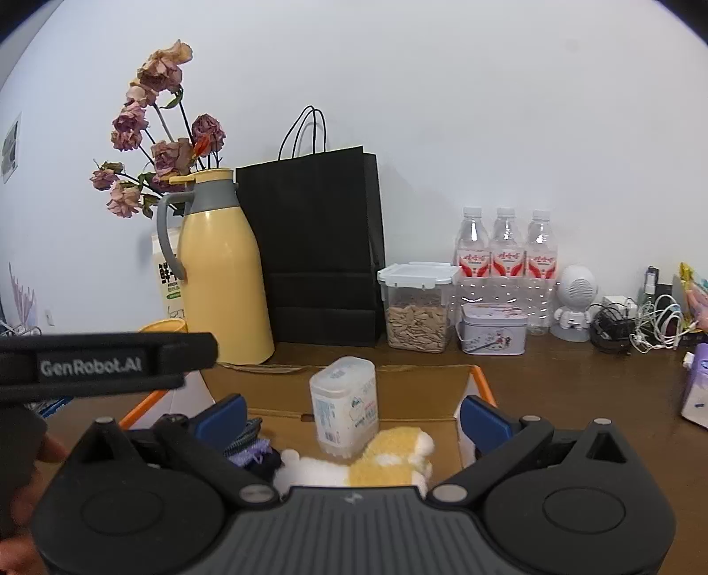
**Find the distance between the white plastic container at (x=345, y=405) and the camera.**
Approximately 28 centimetres.

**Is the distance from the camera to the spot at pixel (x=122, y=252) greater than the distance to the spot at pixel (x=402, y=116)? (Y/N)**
Y.

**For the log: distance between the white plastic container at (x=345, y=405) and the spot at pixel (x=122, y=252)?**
Approximately 91 centimetres.

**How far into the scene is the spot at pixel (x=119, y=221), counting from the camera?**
Approximately 77 centimetres.

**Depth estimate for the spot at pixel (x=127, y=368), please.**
Approximately 10 centimetres.

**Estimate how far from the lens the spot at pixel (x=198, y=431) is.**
Approximately 9 centimetres.

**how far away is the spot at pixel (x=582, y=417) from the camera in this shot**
Approximately 31 centimetres.

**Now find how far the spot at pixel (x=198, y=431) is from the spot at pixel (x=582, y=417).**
Approximately 39 centimetres.

